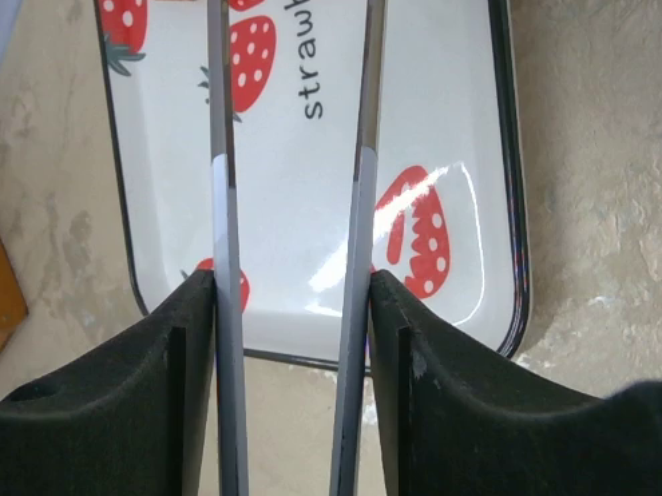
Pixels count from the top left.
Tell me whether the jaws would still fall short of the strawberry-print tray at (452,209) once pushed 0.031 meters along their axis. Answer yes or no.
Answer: Yes.
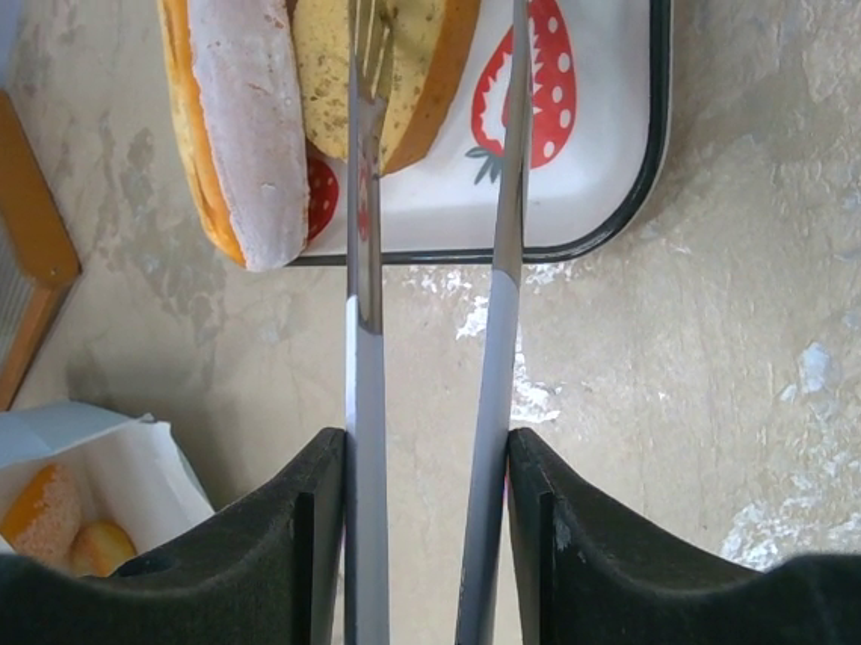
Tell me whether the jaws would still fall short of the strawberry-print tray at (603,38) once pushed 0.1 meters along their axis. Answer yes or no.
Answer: Yes.
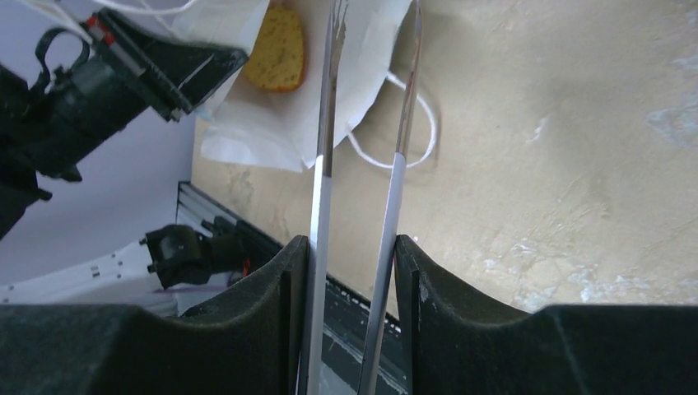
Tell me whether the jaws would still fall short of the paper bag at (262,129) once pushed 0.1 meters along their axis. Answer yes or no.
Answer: Yes.
